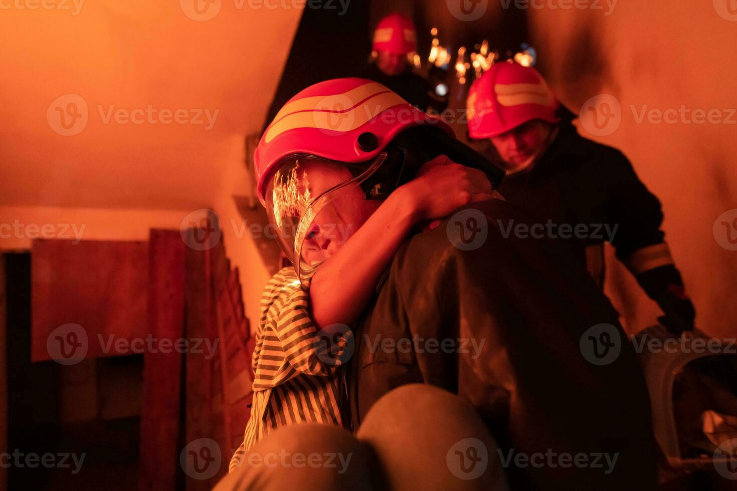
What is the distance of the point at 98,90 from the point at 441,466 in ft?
7.88

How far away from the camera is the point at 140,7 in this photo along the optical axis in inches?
75.6

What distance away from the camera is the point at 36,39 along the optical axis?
1.94 m

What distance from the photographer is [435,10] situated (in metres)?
3.04

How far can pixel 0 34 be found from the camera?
188 cm

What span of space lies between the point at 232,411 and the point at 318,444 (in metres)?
2.17

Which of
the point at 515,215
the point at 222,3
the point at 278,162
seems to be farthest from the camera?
the point at 222,3

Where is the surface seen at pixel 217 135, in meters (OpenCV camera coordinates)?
(-0.86, -0.63, 2.80)

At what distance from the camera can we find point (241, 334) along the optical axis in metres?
2.54

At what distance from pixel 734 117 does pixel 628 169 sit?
0.35 metres

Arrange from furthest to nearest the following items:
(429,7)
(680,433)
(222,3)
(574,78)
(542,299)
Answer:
(429,7) > (574,78) > (222,3) > (680,433) > (542,299)

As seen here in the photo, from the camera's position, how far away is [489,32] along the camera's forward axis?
9.25 ft

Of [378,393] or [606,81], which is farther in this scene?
[606,81]

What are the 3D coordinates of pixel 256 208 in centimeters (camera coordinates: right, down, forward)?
(-65, -21, 283)

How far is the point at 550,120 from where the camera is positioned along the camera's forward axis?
1889 mm

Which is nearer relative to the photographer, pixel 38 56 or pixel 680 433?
pixel 680 433

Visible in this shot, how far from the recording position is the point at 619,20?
2.16 m

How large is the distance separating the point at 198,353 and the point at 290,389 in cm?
250

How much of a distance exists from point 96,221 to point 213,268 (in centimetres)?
85

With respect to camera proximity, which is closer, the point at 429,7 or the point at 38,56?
the point at 38,56

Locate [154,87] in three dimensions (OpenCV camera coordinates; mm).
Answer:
(-1028, -758, 2352)

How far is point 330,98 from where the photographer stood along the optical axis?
36.2 inches

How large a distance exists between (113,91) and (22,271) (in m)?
1.59
